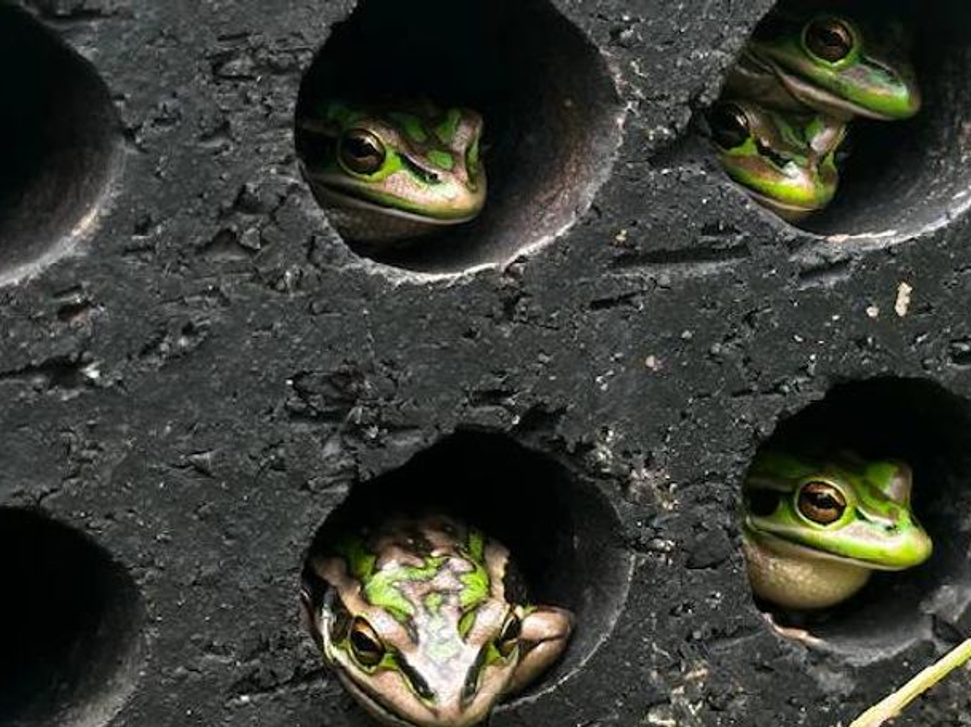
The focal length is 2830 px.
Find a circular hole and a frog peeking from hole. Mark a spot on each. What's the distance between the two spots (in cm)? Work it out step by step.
Circular hole: at (520, 522), depth ~ 31.8 cm
Frog peeking from hole: at (825, 528), depth ~ 31.2 cm
Offset in the image plane ~ 3.4 cm
Depth offset = 31.8 - 31.2 = 0.6 cm
Distance = sqrt(offset in the image plane**2 + depth offset**2) = sqrt(3.4**2 + 0.6**2) = 3.5 cm
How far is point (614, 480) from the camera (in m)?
0.293
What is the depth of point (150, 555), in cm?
27.2
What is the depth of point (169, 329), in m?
0.269
